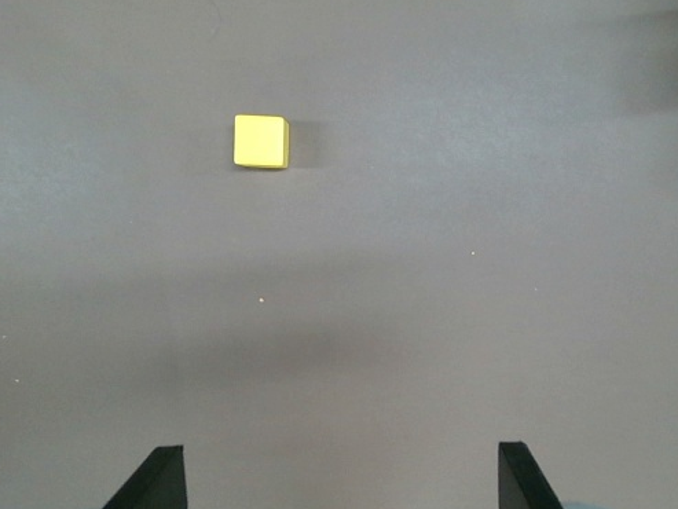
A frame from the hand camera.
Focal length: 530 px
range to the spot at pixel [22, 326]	65.2 centimeters
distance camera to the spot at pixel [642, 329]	58.0 centimeters
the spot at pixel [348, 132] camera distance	58.7 centimeters
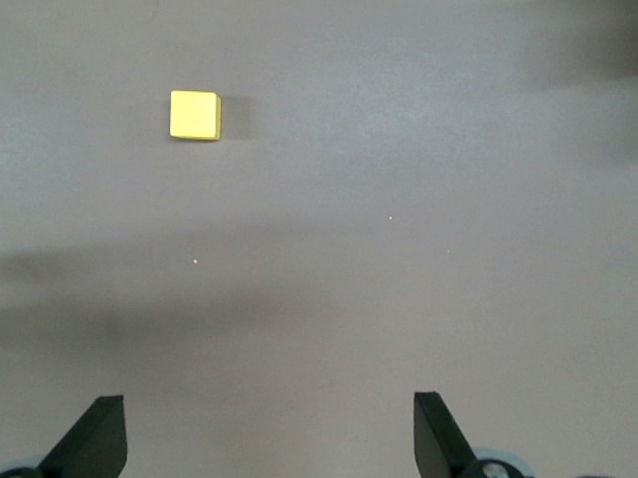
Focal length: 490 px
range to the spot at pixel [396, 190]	59.7 centimeters
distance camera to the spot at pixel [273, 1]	56.0 centimeters
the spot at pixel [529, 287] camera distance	61.7 centimeters
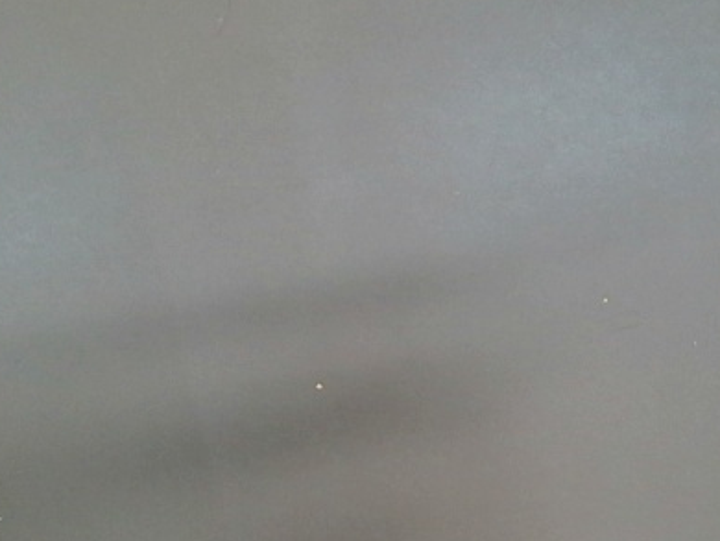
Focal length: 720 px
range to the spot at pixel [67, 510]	64.9 centimeters
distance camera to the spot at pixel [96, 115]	60.6 centimeters
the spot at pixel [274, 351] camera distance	60.5 centimeters
